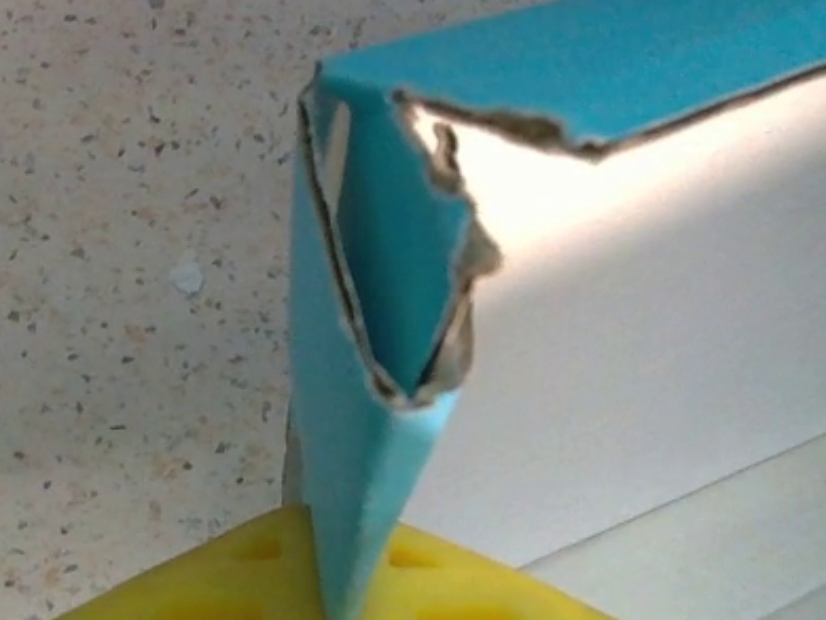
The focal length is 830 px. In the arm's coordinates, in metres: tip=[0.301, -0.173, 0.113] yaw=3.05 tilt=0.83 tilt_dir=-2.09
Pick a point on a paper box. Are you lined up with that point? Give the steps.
Paper box: at (723, 354)
Spot straight below the gripper: (157, 522)
Gap right in the picture ≈ 0.087 m
Gap up in the picture ≈ 0.031 m
Picture right, in the arm's axes = (cos(yaw), sin(yaw)) = (cos(3.05), sin(3.05)) = (-0.996, 0.091)
Picture up, in the arm's axes = (-sin(yaw), cos(yaw)) = (-0.091, -0.996)
Move = gap right · picture right + gap up · picture up = 0.087 · (-0.996, 0.091) + 0.031 · (-0.091, -0.996) = (-0.089, -0.023) m
Target = tip + move = (0.301, -0.173) + (-0.089, -0.023) = (0.212, -0.196) m
Distance to move = √((-0.089)² + (-0.023)²) = 0.092 m
Lined up (within 0.02 m)? 0.092 ≥ 0.02, so no
